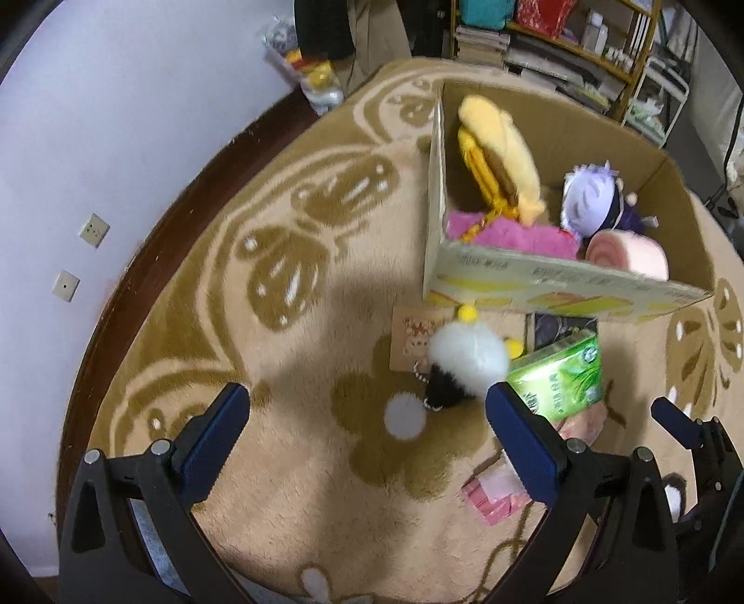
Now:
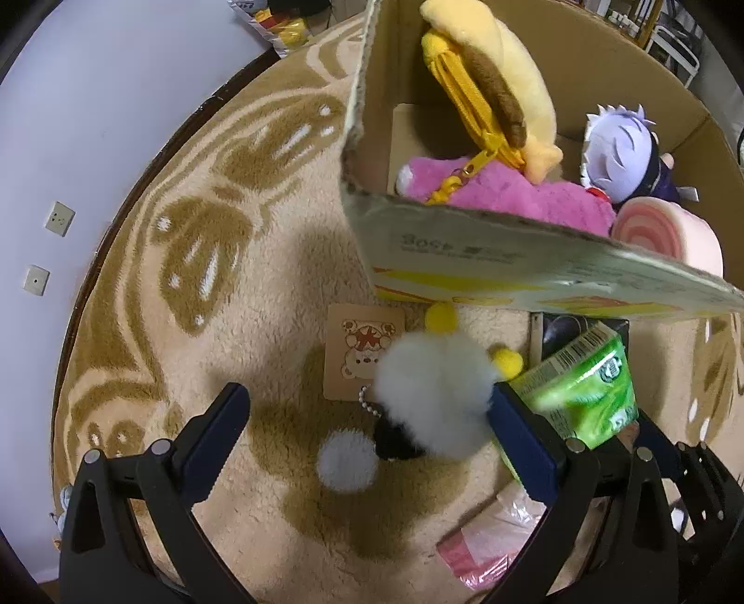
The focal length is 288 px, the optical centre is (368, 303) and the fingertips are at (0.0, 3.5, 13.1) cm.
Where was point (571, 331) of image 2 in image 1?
[554, 326]
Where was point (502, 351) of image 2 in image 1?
[508, 339]
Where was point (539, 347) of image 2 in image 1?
[532, 338]
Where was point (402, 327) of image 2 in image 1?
[441, 322]
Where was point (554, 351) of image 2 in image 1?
[544, 345]
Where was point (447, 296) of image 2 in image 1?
[472, 300]
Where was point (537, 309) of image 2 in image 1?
[530, 310]
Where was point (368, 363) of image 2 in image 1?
[420, 345]
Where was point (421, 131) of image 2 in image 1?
[450, 187]
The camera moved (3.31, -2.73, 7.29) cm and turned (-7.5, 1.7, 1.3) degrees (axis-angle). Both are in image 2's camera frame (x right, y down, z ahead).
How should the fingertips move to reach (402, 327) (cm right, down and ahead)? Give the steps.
In image 1: (441, 322)
Lens distortion: small
With the camera's turn undone = (441, 322) rotated by (7.5, -1.7, -1.3) degrees = (432, 283)
Parallax in y = 283 − 327 = -44 px
Pixels from centre = 283 − 303 = -20 px
Depth = (focal length × move down − pixels from centre × move ahead) / parallax = (288 × (-2.73) − (-20) × 7.29) / (-44) = (-786.24 − (-145.8)) / (-44) = -640.44 / (-44) = 14.6 cm
Right of the camera = (x − centre x) × depth / focal length = (402 − 368) × 14.6 / 288 = 1.7 cm
Down from the camera = (y − centre y) × depth / focal length = (327 − 303) × 14.6 / 288 = 1.2 cm
From the fingertips = (right, down, depth) − fingertips = (1.7, 1.2, 14.6) − (0.0, 3.5, 13.1) = (1.7, -2.3, 1.5) cm
Is that point where the fingertips would close? no
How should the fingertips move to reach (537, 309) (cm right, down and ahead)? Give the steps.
In image 1: (530, 310)
Lens distortion: noticeable, but triangulation still works here
With the camera's turn undone = (530, 310) rotated by (7.5, -1.7, -1.3) degrees = (520, 269)
Parallax in y = 269 − 309 = -40 px
Pixels from centre = 269 − 303 = -34 px
Depth = (focal length × move down − pixels from centre × move ahead) / parallax = (288 × (-2.73) − (-34) × 7.29) / (-40) = (-786.24 − (-247.86)) / (-40) = -538.38 / (-40) = 13.5 cm
Right of the camera ≈ 9.1 cm
Down from the camera ≈ 0.3 cm
From the fingertips = (right, down, depth) − fingertips = (9.1, 0.3, 13.5) − (0.0, 3.5, 13.1) = (9.1, -3.2, 0.4) cm
Is that point where the fingertips would close? no
